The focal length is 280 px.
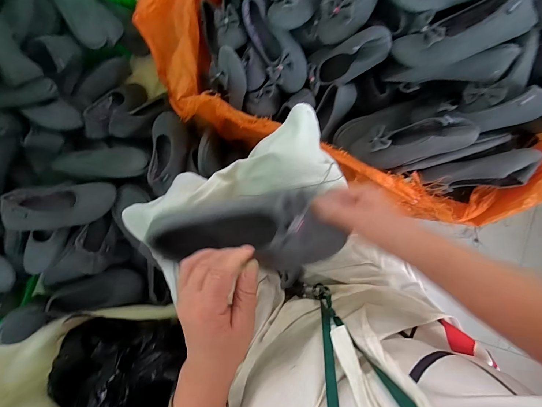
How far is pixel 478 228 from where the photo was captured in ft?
2.860

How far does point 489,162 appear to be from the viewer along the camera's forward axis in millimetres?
558

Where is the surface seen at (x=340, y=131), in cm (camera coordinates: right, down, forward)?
(16.8, -17.3, 66.3)

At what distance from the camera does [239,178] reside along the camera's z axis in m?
0.489

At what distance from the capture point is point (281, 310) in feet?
1.429

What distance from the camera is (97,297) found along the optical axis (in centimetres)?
76.6

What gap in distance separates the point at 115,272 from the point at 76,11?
0.683 m

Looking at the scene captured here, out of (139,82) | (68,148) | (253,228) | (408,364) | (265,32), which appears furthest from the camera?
(139,82)

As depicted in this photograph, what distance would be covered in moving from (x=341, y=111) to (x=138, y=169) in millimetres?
535

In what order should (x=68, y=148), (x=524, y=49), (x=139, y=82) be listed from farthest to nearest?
(x=139, y=82), (x=68, y=148), (x=524, y=49)

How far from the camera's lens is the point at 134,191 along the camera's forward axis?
736 millimetres

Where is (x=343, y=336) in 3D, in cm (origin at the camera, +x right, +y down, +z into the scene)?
(7.0, 12.8, 26.7)

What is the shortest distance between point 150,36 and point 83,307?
756 mm

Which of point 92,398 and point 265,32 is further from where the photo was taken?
point 265,32

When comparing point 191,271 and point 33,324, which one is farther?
point 33,324

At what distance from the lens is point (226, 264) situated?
0.868 ft

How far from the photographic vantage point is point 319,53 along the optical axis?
65.3 cm

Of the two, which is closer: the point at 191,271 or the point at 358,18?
the point at 191,271

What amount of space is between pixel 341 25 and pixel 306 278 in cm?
52.0

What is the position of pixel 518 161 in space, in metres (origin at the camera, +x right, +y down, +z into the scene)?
(0.495, -0.083, 0.539)

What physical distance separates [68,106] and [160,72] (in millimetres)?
254

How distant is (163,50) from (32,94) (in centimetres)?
33.6

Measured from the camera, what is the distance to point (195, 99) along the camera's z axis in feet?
2.076
